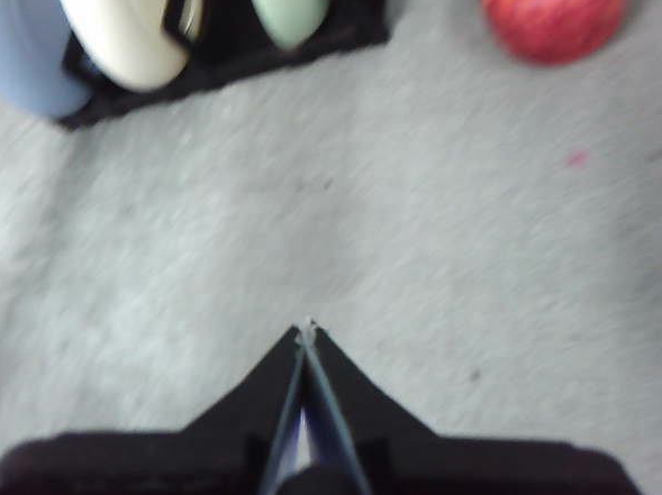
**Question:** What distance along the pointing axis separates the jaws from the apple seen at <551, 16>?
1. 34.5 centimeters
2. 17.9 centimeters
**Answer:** 2

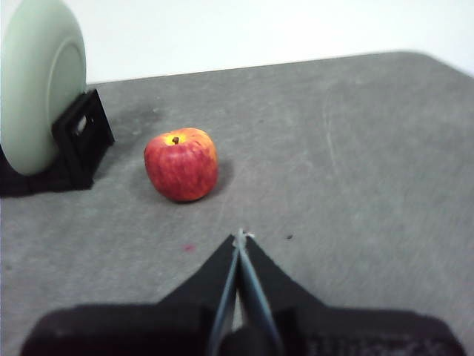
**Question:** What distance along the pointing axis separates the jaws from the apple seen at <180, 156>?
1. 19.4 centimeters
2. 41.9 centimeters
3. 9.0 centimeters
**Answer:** 1

